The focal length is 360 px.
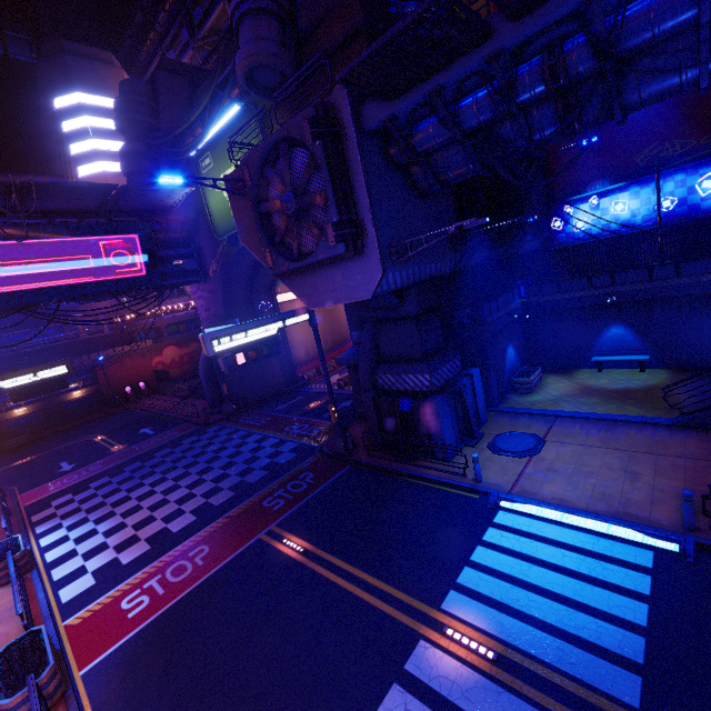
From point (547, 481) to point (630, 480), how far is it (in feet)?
7.64

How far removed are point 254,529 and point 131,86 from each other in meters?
31.3

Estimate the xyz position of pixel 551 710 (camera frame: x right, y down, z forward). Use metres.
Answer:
(3.46, 6.26, 6.27)

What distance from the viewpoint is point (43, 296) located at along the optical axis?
68.6 ft

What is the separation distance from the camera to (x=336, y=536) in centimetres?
1192

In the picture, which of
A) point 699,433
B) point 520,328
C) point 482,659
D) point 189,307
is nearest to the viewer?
point 482,659

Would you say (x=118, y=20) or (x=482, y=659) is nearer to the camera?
(x=482, y=659)

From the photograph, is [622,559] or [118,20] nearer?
[622,559]

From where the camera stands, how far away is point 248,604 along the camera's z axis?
32.7 ft

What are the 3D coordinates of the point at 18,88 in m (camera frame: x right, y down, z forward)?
(-56.88, -45.07, 59.97)

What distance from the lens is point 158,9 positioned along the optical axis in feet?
138

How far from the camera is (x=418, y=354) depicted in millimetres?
14852

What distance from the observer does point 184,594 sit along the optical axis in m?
10.9

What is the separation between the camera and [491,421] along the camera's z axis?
55.8ft

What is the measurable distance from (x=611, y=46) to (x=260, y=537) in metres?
16.7

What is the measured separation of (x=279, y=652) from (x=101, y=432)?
32147 millimetres

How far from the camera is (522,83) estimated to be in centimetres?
871

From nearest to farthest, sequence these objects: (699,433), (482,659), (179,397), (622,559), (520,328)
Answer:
(482,659) → (622,559) → (699,433) → (520,328) → (179,397)

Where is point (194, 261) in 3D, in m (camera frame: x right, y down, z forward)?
(-12.46, -7.29, 27.59)

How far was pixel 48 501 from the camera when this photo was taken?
65.7 feet

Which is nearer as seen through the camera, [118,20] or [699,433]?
[699,433]

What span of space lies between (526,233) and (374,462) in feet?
53.2

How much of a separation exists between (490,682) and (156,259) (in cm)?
2785
